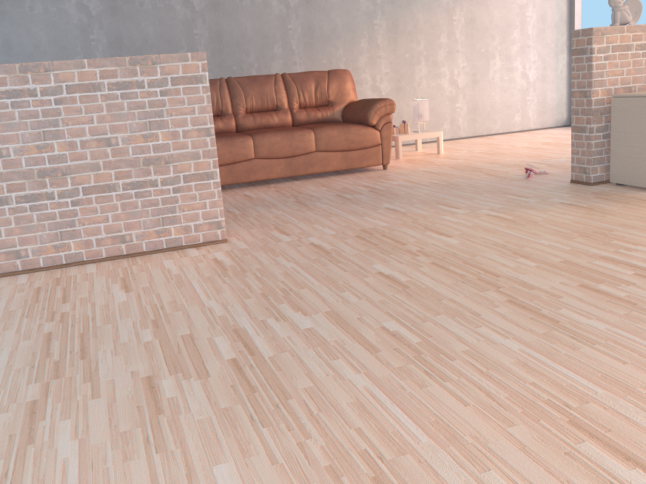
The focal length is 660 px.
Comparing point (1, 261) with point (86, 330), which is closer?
point (86, 330)

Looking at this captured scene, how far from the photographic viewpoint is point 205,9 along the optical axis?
22.7ft

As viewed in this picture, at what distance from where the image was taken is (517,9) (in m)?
8.20

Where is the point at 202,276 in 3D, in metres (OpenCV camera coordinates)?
(-0.57, 0.16, 3.09)

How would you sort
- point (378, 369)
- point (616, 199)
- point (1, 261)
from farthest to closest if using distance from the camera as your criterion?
point (616, 199)
point (1, 261)
point (378, 369)

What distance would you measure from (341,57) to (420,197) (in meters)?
3.48

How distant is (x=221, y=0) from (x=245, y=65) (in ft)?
2.35

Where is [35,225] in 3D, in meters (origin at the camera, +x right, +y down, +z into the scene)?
(-1.49, -0.09, 3.38)

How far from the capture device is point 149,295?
2872 millimetres

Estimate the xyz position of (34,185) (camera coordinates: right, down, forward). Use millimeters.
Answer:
(-1474, -291, 3337)

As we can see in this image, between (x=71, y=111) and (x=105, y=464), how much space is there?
7.39ft

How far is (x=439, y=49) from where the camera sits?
7.94 metres

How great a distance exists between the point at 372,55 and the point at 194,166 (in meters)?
4.62

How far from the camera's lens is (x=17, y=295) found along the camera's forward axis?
303cm

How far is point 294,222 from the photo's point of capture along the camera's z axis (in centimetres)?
412

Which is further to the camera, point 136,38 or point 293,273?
point 136,38

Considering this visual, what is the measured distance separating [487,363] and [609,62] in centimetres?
324

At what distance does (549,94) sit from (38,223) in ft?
23.3

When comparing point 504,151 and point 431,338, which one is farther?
point 504,151

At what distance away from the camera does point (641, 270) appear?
2684mm

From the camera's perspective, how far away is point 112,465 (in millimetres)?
1573

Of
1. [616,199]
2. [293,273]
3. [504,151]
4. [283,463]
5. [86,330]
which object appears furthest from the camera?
[504,151]

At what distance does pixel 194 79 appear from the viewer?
350 cm
